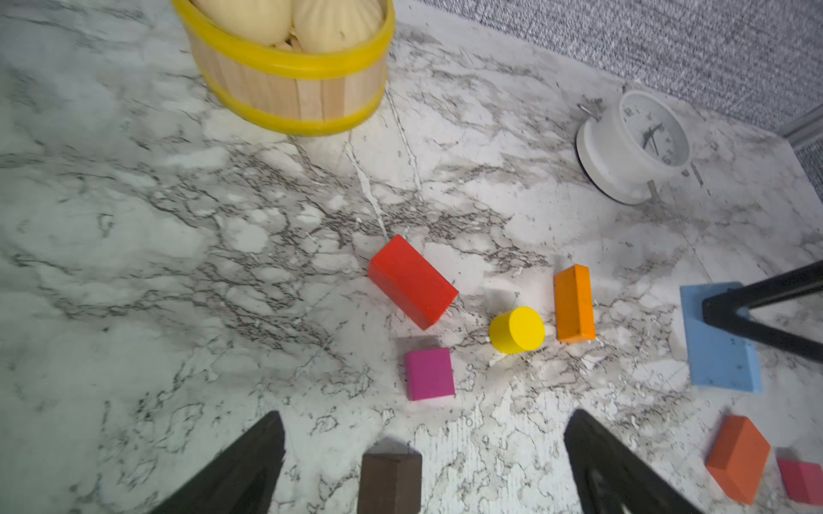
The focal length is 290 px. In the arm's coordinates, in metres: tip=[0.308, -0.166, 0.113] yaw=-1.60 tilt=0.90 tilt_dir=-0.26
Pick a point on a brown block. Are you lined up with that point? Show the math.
Brown block: pixel (392, 472)
Going straight down, the gripper lands at: (374, 412)
Error right in the picture ~ 0.010 m
Error up in the picture ~ -0.029 m
Picture right, in the arm's axes = (cos(yaw), sin(yaw)) = (cos(-1.60), sin(-1.60)) = (-0.029, -1.000)
Picture up, in the arm's axes = (-sin(yaw), cos(yaw)) = (1.000, -0.029)
Move = error right * picture right + error up * picture up = 0.010 * (-0.029, -1.000) + (-0.029) * (1.000, -0.029) = (-0.029, -0.009) m
New position = tip + move = (0.308, -0.166) + (-0.029, -0.009) = (0.279, -0.175) m
Distance to move = sqrt((-0.029)**2 + (-0.009)**2) = 0.030 m
Lined up (within 0.02 m)? 0.030 >= 0.02, so no
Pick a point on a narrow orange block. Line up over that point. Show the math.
Narrow orange block: pixel (572, 282)
Going straight down, the gripper lands at: (374, 412)
Error right in the picture ~ 0.157 m
Error up in the picture ~ 0.091 m
Picture right, in the arm's axes = (cos(yaw), sin(yaw)) = (cos(-1.60), sin(-1.60)) = (-0.029, -1.000)
Picture up, in the arm's axes = (-sin(yaw), cos(yaw)) = (1.000, -0.029)
Move = error right * picture right + error up * picture up = 0.157 * (-0.029, -1.000) + 0.091 * (1.000, -0.029) = (0.086, -0.160) m
New position = tip + move = (0.308, -0.166) + (0.086, -0.160) = (0.394, -0.326) m
Distance to move = sqrt(0.086**2 + (-0.160)**2) = 0.182 m
Already lined up (within 0.02 m)? 0.182 >= 0.02, so no
